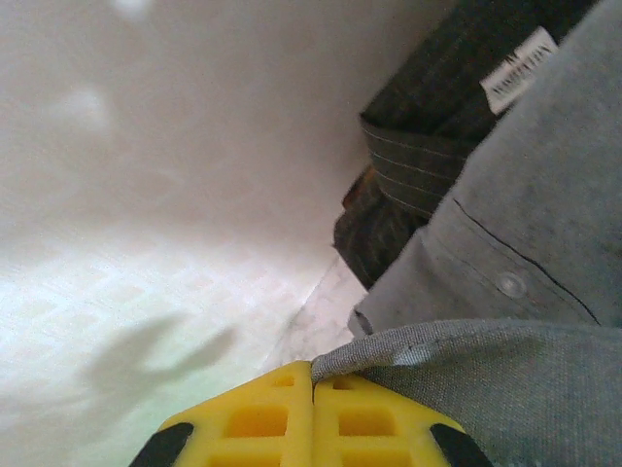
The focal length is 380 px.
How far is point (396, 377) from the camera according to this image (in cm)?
8.6

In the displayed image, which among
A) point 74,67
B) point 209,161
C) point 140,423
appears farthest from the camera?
point 140,423

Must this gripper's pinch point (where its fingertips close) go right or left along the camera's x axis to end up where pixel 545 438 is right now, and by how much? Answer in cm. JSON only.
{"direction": "right", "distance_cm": 5.3}

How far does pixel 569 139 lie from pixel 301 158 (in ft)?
0.782

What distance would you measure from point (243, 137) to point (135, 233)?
0.116 m

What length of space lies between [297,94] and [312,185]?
105 millimetres

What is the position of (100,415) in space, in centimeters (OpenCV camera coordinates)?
(-27.9, 23.8, 50.3)

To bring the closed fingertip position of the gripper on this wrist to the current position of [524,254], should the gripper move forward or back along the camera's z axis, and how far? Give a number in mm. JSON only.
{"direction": "forward", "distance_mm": 44}

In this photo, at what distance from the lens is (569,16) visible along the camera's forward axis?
15.5 centimetres

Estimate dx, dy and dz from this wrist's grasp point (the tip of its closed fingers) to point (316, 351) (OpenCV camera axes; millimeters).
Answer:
(7, 131, 461)

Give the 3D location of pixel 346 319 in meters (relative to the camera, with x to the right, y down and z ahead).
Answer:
(0.047, 0.109, 0.502)

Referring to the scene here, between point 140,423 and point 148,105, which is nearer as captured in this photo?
point 148,105

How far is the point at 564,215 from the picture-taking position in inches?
4.97

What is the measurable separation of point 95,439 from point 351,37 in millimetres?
619

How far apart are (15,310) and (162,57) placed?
233 mm

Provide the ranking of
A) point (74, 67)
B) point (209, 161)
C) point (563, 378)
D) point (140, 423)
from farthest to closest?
point (140, 423) > point (209, 161) > point (74, 67) > point (563, 378)

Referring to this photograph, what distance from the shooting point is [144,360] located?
1.494ft

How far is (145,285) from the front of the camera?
1.166 ft

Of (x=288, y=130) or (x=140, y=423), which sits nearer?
(x=288, y=130)

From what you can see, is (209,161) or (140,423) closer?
(209,161)

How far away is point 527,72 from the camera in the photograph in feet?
0.552

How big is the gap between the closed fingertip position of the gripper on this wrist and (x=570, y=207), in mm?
101

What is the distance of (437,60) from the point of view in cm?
20.5

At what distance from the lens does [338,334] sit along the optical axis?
1.693ft

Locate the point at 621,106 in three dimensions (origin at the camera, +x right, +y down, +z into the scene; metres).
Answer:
(0.092, -0.039, 0.113)

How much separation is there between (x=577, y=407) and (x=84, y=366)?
0.445 metres

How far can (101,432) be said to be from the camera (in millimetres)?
542
